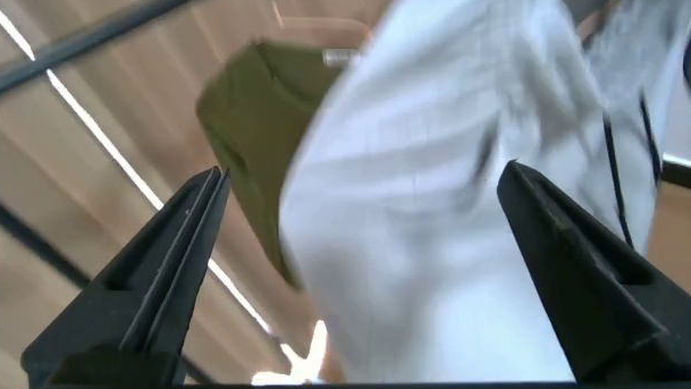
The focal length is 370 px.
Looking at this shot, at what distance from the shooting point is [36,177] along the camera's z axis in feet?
1.995

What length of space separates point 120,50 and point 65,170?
235mm

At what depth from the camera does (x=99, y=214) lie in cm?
69.4

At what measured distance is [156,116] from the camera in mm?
683

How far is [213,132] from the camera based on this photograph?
2.269 ft

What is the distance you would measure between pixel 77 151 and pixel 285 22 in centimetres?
46.4

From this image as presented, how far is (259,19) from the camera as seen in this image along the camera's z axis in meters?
0.716

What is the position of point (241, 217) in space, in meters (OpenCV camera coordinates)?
(-0.255, 0.054, 0.887)

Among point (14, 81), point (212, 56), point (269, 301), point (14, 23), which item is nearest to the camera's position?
point (14, 81)

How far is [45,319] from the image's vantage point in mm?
722

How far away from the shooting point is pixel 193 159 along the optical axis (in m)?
0.761

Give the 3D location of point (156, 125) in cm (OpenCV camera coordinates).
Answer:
(-36.4, -13.3, 69.0)

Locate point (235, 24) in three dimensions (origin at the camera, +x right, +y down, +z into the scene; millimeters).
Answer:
(-213, -329, 697)

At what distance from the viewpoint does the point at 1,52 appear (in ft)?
1.701

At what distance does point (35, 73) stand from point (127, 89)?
0.299 meters

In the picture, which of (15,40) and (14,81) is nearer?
(14,81)

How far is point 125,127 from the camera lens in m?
0.659

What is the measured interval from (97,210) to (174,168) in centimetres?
16.1

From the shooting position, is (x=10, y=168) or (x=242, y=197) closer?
(x=10, y=168)

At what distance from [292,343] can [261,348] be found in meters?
0.106

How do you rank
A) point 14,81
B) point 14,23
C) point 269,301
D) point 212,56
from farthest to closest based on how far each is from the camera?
point 269,301
point 212,56
point 14,23
point 14,81

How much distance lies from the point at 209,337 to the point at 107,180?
1.648 ft

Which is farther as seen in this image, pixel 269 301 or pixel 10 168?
pixel 269 301
